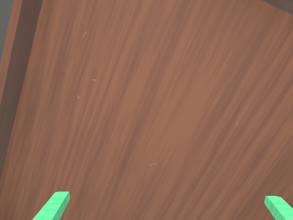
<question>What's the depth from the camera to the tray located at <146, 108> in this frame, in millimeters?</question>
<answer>approximately 128 mm</answer>
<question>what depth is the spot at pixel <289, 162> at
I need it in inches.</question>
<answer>approximately 5.2 in</answer>
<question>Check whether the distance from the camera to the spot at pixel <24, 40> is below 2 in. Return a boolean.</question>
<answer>false</answer>
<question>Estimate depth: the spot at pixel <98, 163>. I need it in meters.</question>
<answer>approximately 0.141 m</answer>
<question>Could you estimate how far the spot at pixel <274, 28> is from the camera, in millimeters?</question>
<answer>approximately 110 mm</answer>
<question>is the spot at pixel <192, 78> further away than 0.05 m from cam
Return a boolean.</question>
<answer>true</answer>
